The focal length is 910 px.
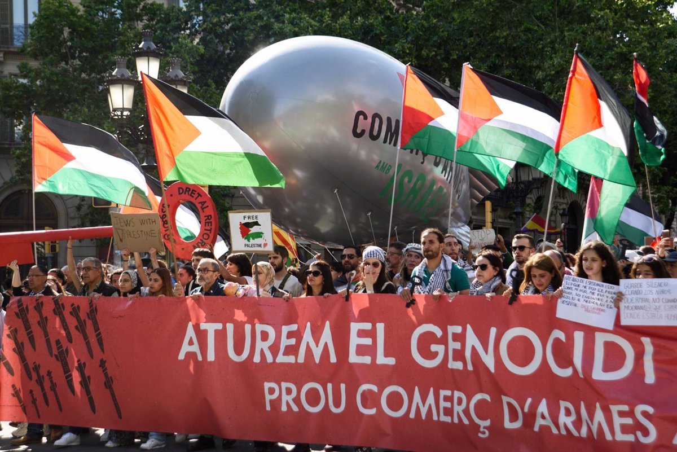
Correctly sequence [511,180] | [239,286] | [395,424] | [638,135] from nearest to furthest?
[395,424], [239,286], [638,135], [511,180]

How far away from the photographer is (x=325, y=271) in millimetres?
7418

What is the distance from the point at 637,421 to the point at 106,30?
955 inches

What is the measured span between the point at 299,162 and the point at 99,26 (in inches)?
750

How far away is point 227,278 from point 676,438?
4.93 m

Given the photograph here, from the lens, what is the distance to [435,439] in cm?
638

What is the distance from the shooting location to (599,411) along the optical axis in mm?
5828

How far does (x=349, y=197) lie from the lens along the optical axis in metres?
10.4

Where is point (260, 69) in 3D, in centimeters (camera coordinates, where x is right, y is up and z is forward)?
(-87, 174, 1018)

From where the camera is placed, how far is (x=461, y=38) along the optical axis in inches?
1118

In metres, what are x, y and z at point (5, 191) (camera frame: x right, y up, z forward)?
(-11.50, 1.19, 31.58)

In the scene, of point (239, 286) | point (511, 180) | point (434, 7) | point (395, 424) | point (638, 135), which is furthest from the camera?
point (511, 180)

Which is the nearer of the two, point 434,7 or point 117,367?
point 117,367

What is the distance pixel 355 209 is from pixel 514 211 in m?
22.9

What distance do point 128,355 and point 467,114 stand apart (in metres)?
3.96

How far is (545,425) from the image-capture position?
19.7 feet

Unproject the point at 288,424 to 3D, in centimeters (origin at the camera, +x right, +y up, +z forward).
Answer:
(-38, -151, 696)

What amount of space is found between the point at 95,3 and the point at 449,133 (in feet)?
66.2

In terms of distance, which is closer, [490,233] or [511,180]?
[490,233]

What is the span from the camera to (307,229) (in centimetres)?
1101

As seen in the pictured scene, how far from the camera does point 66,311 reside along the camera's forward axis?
313 inches

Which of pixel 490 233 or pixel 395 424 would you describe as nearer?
pixel 395 424

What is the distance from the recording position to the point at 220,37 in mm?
28250
